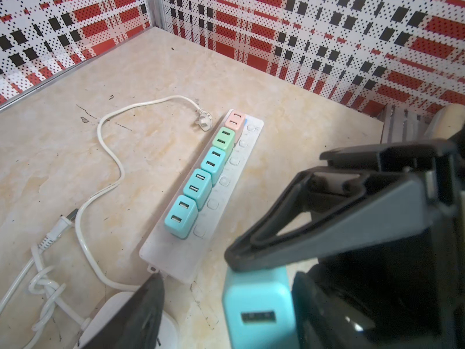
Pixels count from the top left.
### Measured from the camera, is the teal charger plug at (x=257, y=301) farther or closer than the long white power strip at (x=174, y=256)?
Closer

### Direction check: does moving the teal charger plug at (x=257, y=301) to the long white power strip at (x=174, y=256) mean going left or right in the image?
Left

